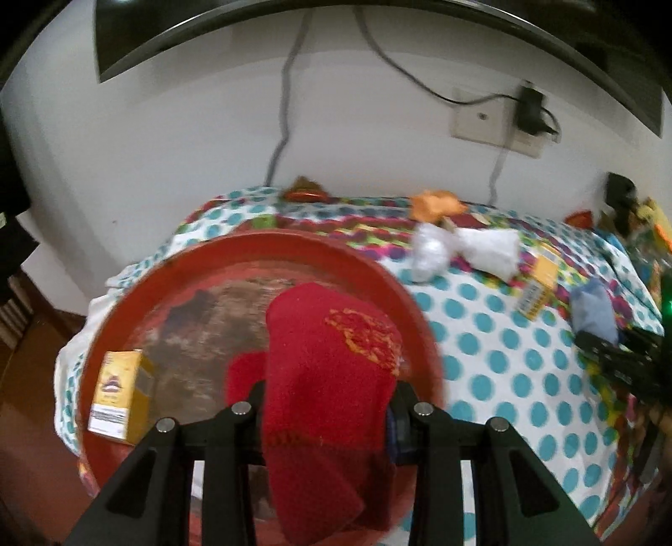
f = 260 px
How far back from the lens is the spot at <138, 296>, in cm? The depth is 23.4 cm.
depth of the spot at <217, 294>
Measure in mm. 265 mm.
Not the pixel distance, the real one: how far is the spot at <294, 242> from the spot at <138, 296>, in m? Approximately 0.194 m.
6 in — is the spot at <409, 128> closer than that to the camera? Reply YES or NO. NO.
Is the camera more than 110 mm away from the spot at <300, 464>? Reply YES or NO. NO.
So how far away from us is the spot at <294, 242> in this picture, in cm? About 27.1 cm.
